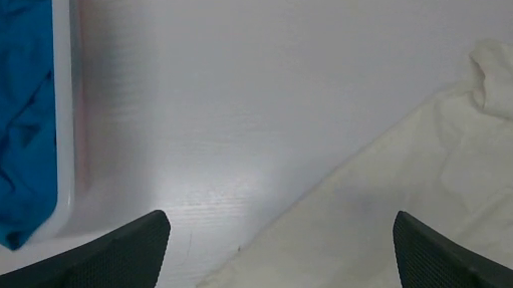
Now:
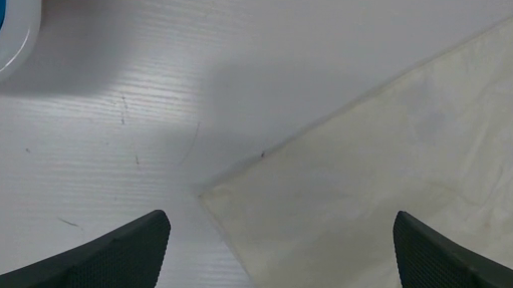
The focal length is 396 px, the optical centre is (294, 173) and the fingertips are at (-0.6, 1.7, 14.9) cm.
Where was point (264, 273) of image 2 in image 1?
out of view
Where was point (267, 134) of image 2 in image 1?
[239, 234]
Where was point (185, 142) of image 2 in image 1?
[183, 249]
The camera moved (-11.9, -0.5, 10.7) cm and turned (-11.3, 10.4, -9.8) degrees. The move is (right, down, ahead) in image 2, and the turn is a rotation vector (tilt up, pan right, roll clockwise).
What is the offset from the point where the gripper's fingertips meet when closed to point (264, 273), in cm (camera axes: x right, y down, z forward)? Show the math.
In image 1: out of view, so can't triangulate
Estimated depth ≈ 32.7 cm
Right of the camera = (x - centre x) · depth / focal length = (264 - 294) · 32.7 / 396 = -2.5 cm
Down from the camera = (y - centre y) · depth / focal length = (273 - 173) · 32.7 / 396 = 8.3 cm
Offset = (right, down, depth) - fingertips = (-2.5, 8.3, 32.7) - (-0.6, 1.7, 14.9) = (-1.9, 6.6, 17.8) cm
Would closing now pinch that exact spot? no
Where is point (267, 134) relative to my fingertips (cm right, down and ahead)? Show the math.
In image 1: (239, 234)
Lens distortion: small
Without the rotation = (239, 234) rotated by (11.3, -10.4, 9.8) degrees = (161, 140)
Shift in x = 161 - 267 = -106 px
Pixels from centre = 161 - 294 = -133 px
Depth = (focal length · move right - pixels from centre · move ahead) / shift = (396 · (-11.9) - (-133) · 10.7) / (-106) = (-4712.4 - (-1423.1)) / (-106) = -3289.3 / (-106) = 31.0 cm
Right of the camera = (x - centre x) · depth / focal length = (267 - 294) · 31.0 / 396 = -2.1 cm
Down from the camera = (y - centre y) · depth / focal length = (134 - 173) · 31.0 / 396 = -3.1 cm
Offset = (right, down, depth) - fingertips = (-2.1, -3.1, 31.0) - (-0.6, 1.7, 14.9) = (-1.5, -4.8, 16.1) cm
Would closing now pinch that exact spot? no
